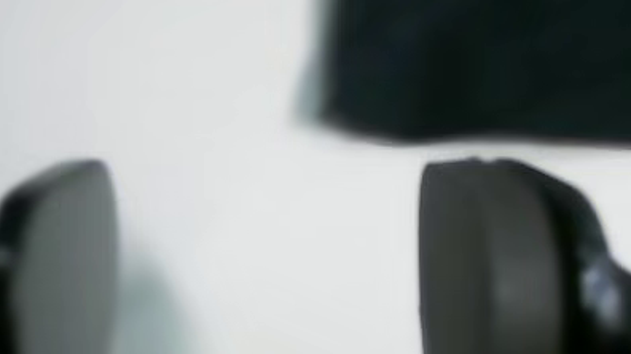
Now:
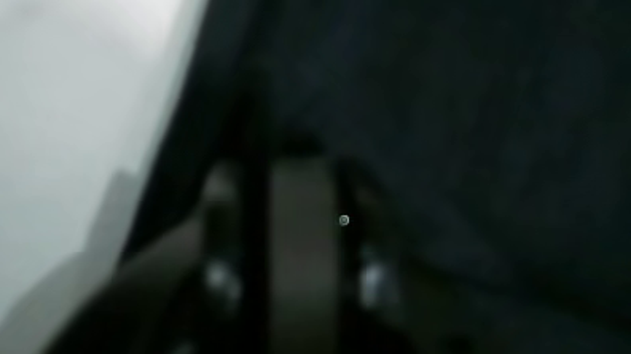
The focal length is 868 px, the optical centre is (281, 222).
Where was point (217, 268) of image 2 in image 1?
on the gripper
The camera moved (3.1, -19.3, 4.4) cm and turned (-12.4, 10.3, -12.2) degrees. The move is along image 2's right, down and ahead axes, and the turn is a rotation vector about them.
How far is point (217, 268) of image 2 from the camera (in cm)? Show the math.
Match in image 1: it moves with the camera, so can't triangulate
Estimated depth ≈ 9.5 cm
